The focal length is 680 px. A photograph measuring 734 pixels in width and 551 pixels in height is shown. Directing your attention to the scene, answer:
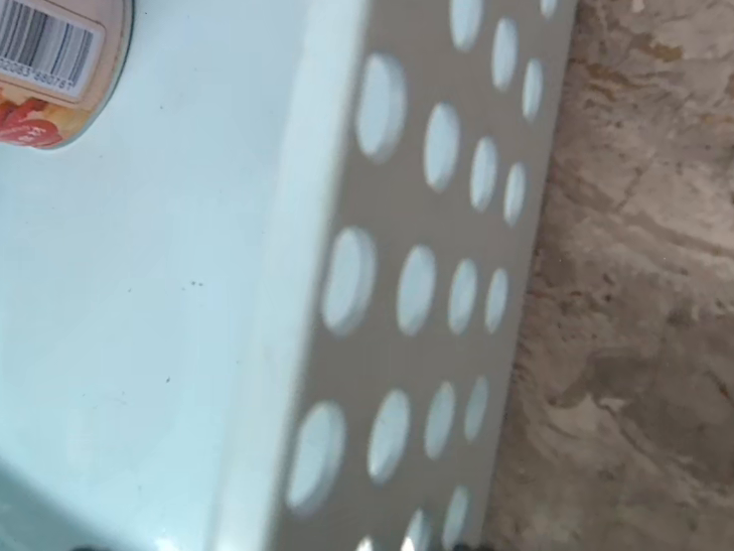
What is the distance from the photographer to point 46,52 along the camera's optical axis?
0.524 ft

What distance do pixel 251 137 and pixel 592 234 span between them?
80mm

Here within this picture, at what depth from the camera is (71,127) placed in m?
0.18

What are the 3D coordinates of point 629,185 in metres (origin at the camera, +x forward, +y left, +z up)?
(0.121, -0.044, 0.015)

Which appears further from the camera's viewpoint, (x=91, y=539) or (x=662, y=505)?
(x=91, y=539)

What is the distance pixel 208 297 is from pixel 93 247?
4.7 centimetres

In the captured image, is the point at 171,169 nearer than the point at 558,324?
No

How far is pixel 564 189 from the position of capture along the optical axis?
0.412ft

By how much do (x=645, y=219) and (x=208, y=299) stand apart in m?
0.10

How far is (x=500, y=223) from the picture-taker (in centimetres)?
10.4

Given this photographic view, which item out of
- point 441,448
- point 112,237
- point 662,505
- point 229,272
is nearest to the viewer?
point 441,448

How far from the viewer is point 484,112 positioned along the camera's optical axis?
9.1 cm

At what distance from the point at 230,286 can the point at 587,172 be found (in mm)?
82

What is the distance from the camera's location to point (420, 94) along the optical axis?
73 millimetres

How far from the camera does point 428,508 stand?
3.69 inches

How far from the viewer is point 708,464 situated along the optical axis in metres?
0.11

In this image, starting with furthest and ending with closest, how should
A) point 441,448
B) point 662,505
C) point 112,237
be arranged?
point 112,237 → point 662,505 → point 441,448

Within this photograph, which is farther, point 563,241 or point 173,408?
point 173,408

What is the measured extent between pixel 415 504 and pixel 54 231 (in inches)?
5.85

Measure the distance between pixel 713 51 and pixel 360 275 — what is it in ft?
0.27

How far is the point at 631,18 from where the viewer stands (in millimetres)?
122

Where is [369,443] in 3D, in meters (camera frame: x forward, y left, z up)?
(0.075, 0.000, -0.016)

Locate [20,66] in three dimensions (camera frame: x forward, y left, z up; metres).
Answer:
(0.156, 0.087, 0.049)
